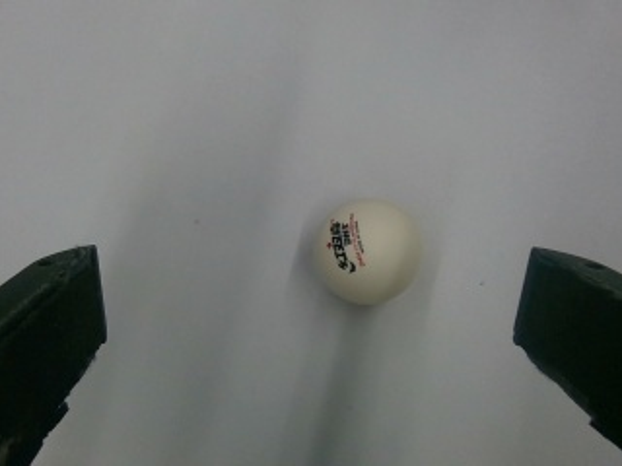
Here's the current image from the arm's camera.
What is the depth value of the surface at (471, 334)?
Roughly 0.178 meters.

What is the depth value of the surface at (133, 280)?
Roughly 0.198 meters.

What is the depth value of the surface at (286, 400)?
Roughly 0.180 meters.

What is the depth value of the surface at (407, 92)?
Roughly 0.203 meters.

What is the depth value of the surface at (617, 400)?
Roughly 0.071 meters.

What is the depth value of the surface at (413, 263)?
Roughly 0.157 meters.

